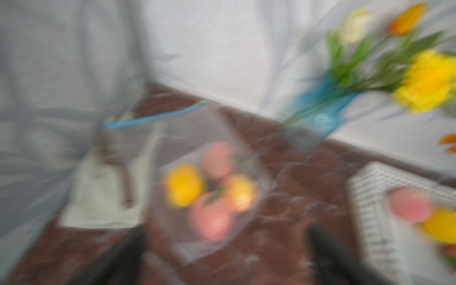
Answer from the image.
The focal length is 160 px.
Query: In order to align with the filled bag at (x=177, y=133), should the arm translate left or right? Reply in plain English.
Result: Relative to the end effector, the filled bag at (x=177, y=133) falls on the left.
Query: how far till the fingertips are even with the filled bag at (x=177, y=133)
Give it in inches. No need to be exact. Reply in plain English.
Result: To be level with the filled bag at (x=177, y=133), the gripper must still advance 13 inches.
